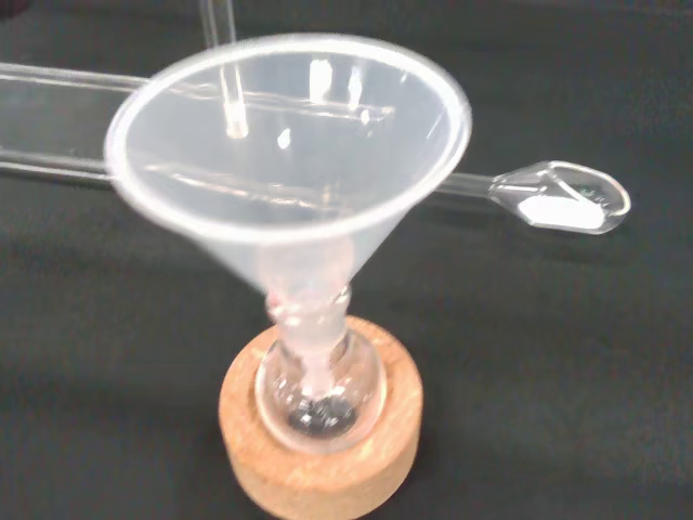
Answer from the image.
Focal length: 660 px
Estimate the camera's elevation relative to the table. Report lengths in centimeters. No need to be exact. The camera is 25 cm above the table.
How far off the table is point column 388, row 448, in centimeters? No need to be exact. Measured up from the table, point column 388, row 448 is at 3 cm.
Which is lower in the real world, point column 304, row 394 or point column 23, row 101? The one that's lower is point column 23, row 101.
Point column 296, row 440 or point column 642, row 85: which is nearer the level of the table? Of point column 296, row 440 and point column 642, row 85, point column 642, row 85 is lower.
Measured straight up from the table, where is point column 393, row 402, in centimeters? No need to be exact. Relative to the table, the height of point column 393, row 402 is 3 cm.
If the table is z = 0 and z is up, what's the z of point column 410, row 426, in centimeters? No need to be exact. Relative to the table, the height of point column 410, row 426 is 3 cm.
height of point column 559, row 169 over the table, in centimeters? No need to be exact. Relative to the table, the height of point column 559, row 169 is 3 cm.
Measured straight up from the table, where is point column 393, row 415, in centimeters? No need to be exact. Measured up from the table, point column 393, row 415 is at 3 cm.
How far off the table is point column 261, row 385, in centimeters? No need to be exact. Relative to the table, the height of point column 261, row 385 is 4 cm.
